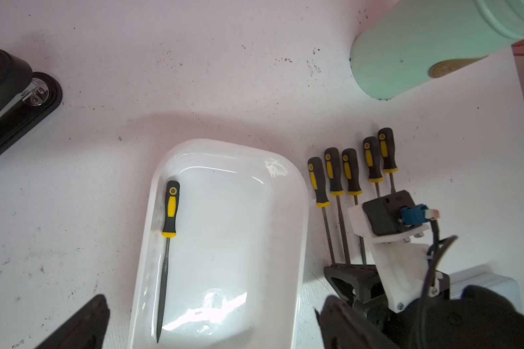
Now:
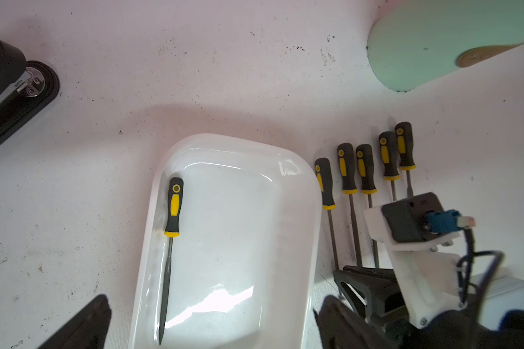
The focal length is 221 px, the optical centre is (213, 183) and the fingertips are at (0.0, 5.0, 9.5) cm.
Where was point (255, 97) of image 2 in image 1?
[247, 105]
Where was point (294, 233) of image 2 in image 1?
[284, 233]
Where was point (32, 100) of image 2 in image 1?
[36, 108]
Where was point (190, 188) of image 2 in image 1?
[186, 191]
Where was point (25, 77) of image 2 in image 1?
[31, 87]
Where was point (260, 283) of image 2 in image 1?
[253, 281]
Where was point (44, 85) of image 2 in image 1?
[48, 95]
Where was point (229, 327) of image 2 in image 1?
[224, 324]
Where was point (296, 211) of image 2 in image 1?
[286, 211]
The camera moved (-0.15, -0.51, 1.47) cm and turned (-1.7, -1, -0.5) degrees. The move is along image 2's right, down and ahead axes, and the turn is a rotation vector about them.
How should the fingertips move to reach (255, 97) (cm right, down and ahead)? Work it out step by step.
Same point in image 1: (247, 105)
Lens distortion: small
Corrected for the turn = (247, 105) rotated by (1.7, 1, 0.5) degrees = (252, 98)
Disparity in x = 252 − 255 = -3 px, too small to triangulate
Depth ≈ 27.9 cm
Right of the camera ≈ 5.3 cm
Down from the camera ≈ -10.2 cm
From the fingertips = (right, down, depth) − fingertips = (5.3, -10.2, 27.9) − (0.0, 5.0, 9.5) = (5.3, -15.2, 18.4) cm
Is that point where the fingertips would close? no
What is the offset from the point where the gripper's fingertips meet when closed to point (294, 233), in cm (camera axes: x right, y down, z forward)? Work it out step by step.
Same point in image 1: (284, 233)
Lens distortion: small
Corrected for the turn = (284, 233) rotated by (1.7, 1, 0.5) degrees = (287, 227)
Disparity in x = 287 − 294 = -7 px, too small to triangulate
Depth ≈ 25.4 cm
Right of the camera ≈ 9.3 cm
Down from the camera ≈ 5.4 cm
From the fingertips = (right, down, depth) − fingertips = (9.3, 5.4, 25.4) − (0.0, 5.0, 9.5) = (9.3, 0.4, 15.9) cm
Is that point where the fingertips would close? no
